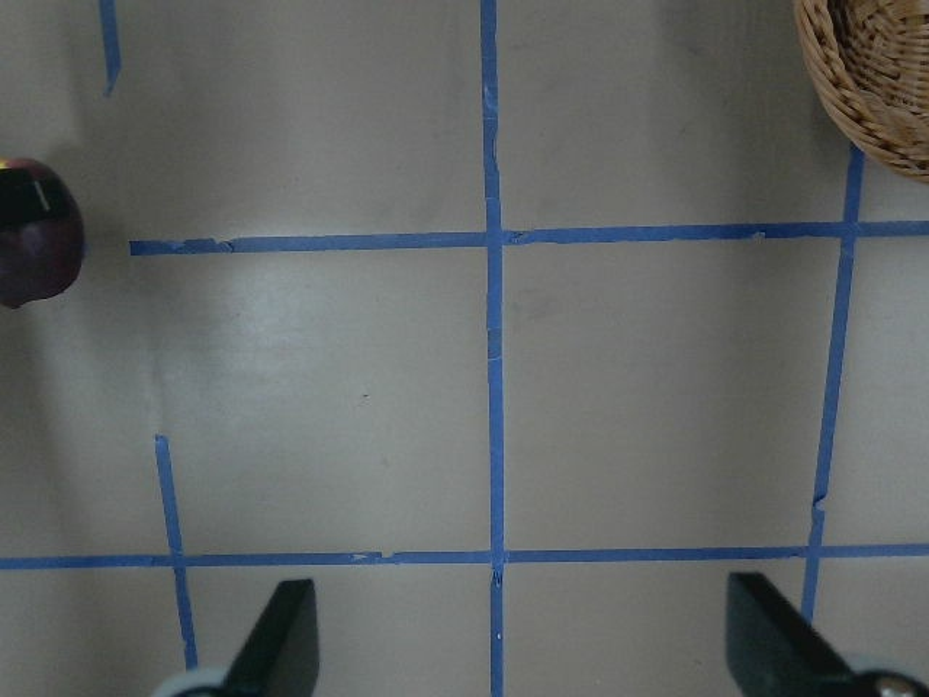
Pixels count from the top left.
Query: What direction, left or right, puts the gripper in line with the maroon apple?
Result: left
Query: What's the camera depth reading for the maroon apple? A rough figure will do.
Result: approximately 15 inches
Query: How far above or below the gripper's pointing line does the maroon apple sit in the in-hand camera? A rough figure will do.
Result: 4 inches up
